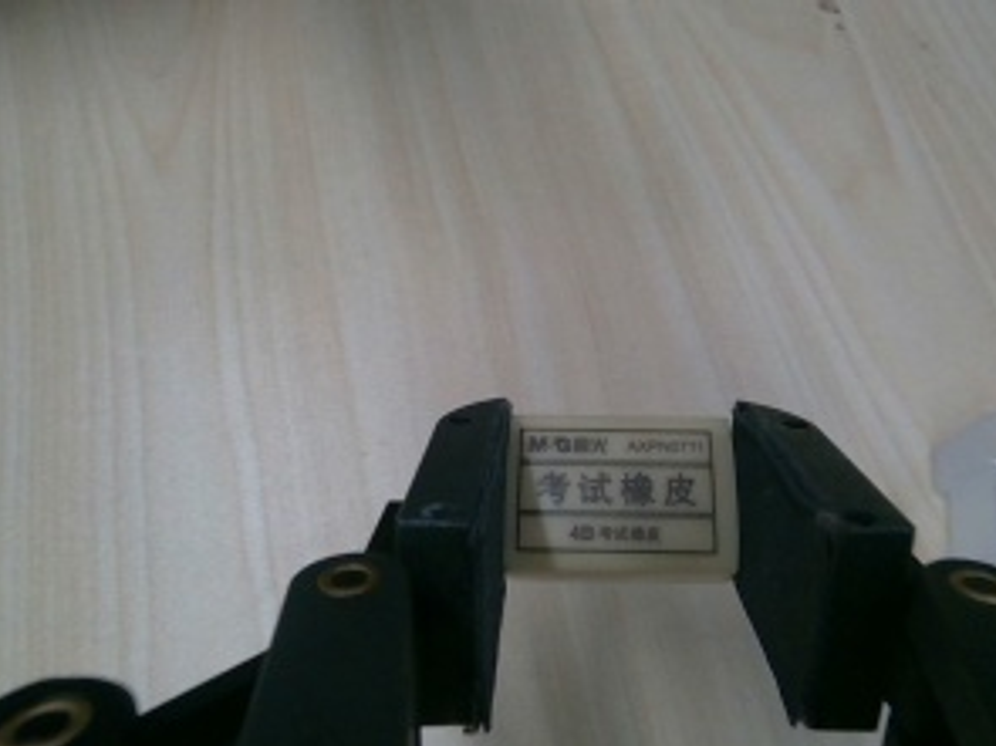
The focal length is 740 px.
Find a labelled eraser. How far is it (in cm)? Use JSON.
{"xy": [619, 481], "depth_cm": 8.9}
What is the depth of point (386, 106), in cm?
19.6
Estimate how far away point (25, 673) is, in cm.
13.8
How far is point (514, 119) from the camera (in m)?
0.197
